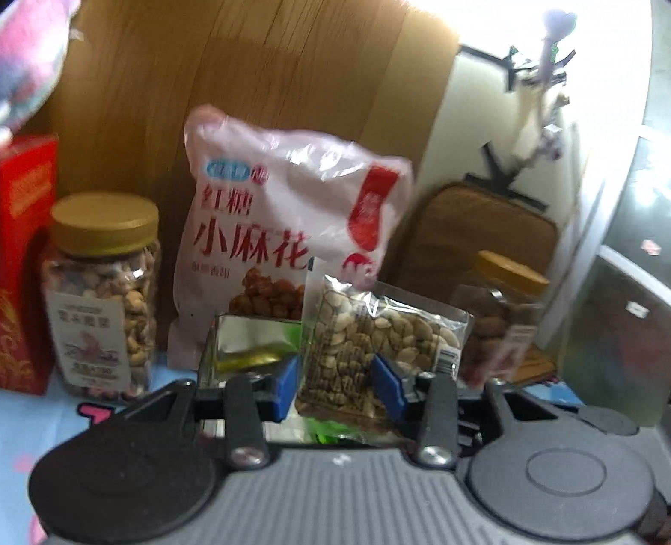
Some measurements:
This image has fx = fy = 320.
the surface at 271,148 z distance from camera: 25 centimetres
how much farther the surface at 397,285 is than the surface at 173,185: 15 centimetres
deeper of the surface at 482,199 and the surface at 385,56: The surface at 482,199
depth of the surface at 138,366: 21 centimetres
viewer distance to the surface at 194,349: 28 centimetres
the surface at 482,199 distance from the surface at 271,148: 29 centimetres
